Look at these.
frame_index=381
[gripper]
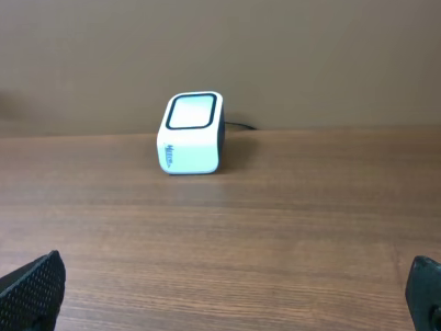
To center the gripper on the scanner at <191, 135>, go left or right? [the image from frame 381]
left

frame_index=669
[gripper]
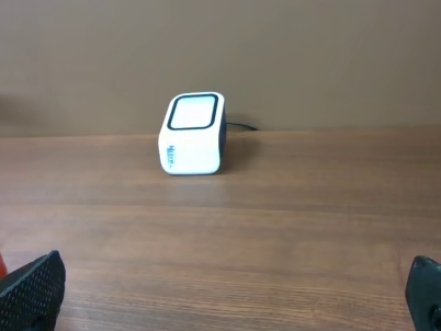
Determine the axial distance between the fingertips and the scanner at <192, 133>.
15.6 inches

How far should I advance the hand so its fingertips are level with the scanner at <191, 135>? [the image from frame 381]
15.4 inches

